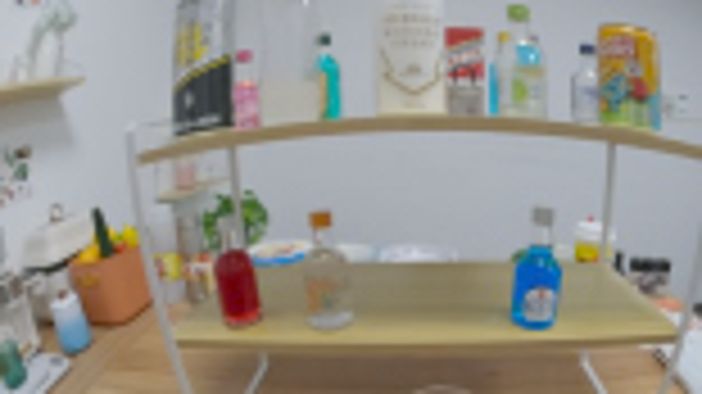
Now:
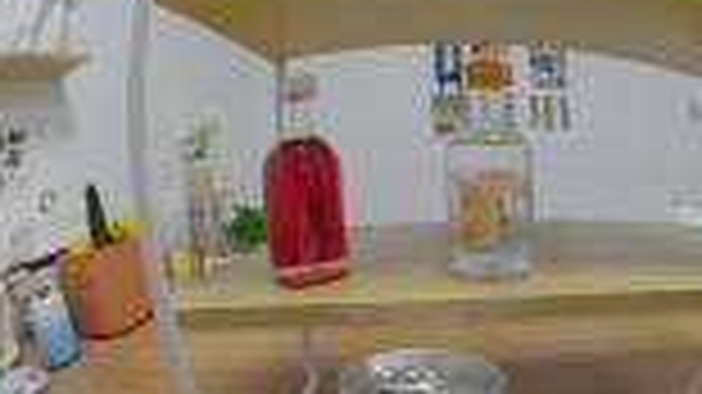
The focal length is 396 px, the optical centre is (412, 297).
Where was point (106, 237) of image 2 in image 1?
[111, 248]
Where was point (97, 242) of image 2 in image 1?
[103, 252]
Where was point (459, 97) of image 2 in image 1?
hidden
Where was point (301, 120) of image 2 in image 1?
[231, 241]
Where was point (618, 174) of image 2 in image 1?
[583, 165]
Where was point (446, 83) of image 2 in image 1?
hidden
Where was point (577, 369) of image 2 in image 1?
[454, 363]
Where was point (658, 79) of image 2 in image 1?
hidden
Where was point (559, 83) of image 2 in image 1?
hidden
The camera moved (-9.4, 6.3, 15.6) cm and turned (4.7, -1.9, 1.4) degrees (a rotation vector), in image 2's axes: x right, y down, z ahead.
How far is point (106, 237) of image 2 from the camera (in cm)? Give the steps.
Same point in image 1: (111, 248)
Lens distortion: too large to triangulate
Depth by eye ≈ 48.0 cm
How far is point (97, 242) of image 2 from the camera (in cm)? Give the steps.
Same point in image 1: (103, 252)
Lens distortion: too large to triangulate
Depth by eye ≈ 46.8 cm
